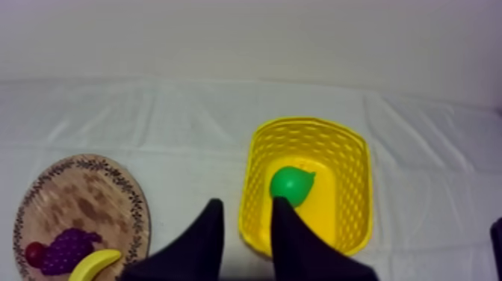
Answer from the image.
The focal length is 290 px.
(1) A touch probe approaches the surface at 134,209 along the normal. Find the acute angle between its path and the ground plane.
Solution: about 83°
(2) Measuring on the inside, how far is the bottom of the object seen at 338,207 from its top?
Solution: about 0.103 m
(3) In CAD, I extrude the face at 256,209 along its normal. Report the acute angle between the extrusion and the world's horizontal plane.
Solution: about 20°
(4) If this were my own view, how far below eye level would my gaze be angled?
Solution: about 59°
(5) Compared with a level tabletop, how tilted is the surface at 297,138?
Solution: about 85°
